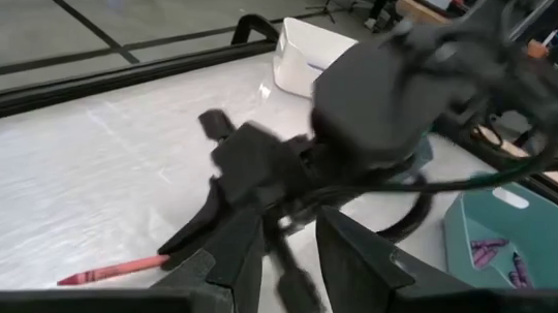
wrist-cam TCP alignment to the red crayon at (138, 264): left 10.9 cm and down 11.6 cm
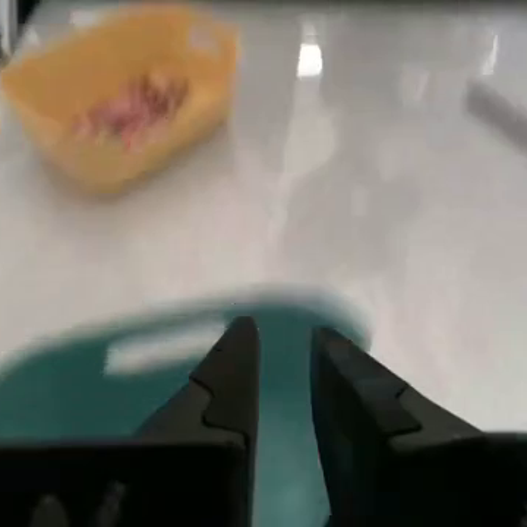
wrist-cam TCP alignment to the yellow tray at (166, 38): left 6.8 cm and up 9.4 cm
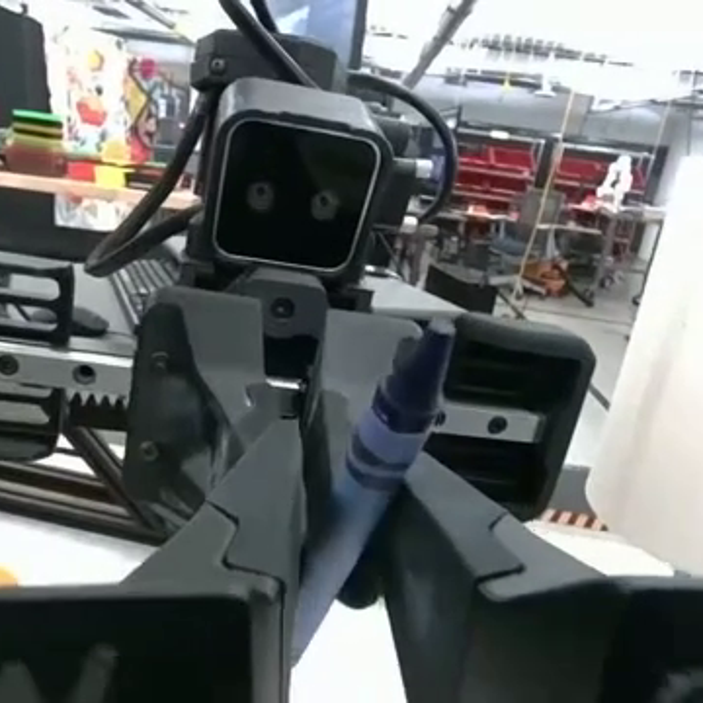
wrist-cam TCP alignment to the blue crayon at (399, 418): right 0.5 cm and up 2.1 cm
